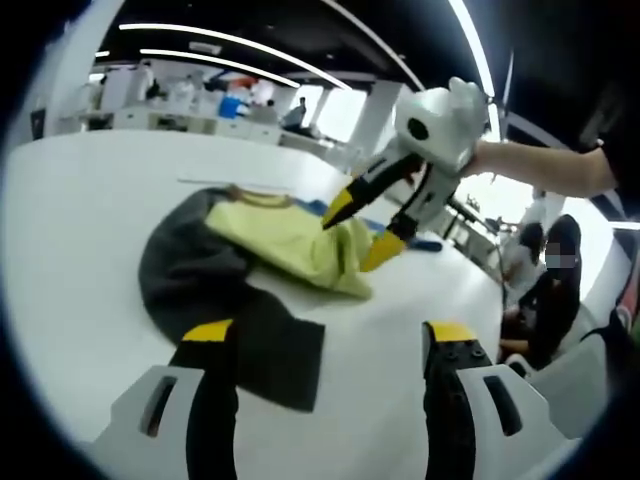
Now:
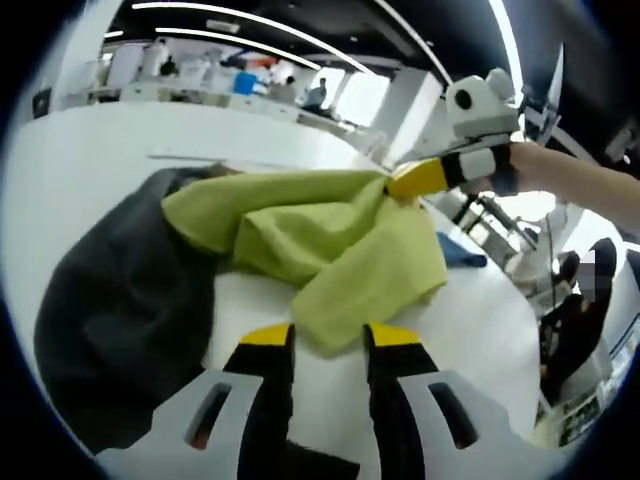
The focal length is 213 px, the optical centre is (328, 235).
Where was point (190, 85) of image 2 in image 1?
[179, 111]
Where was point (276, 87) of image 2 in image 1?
[258, 108]
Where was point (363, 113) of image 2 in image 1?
[342, 129]
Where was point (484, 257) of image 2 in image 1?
[440, 243]
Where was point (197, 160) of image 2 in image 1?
[215, 184]
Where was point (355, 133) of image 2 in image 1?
[335, 149]
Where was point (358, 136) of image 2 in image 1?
[337, 153]
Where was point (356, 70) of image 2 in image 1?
[334, 86]
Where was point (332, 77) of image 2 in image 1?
[311, 95]
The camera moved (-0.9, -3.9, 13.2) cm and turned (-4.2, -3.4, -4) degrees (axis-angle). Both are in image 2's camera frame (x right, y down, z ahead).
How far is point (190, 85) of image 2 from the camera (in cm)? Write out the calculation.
Same point in image 1: (179, 111)
Lens distortion: too large to triangulate
Depth by eye ≈ 128.2 cm
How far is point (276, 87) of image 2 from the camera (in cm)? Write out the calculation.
Same point in image 1: (258, 108)
Lens distortion: too large to triangulate
Depth by eye ≈ 319.1 cm
